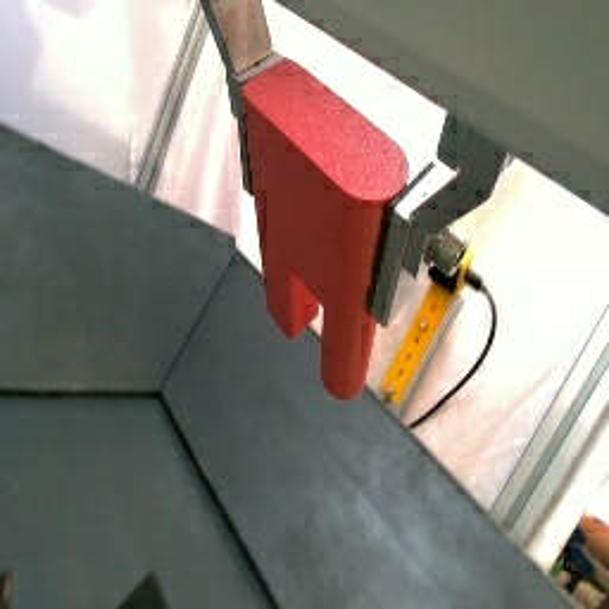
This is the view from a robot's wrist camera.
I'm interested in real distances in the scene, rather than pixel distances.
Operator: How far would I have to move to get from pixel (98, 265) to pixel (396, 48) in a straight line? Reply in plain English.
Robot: The distance is about 45.5 centimetres.
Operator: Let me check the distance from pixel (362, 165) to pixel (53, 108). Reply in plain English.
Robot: About 97.4 centimetres apart.
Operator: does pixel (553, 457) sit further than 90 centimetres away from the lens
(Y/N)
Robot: N
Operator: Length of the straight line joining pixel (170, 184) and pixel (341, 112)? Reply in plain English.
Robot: Estimated: 95.6 centimetres.
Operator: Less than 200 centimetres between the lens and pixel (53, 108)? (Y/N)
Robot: Y
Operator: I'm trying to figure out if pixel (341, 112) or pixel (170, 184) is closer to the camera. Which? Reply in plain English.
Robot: Looks like pixel (341, 112).
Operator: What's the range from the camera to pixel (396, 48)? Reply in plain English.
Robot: 6.8 centimetres from the camera.
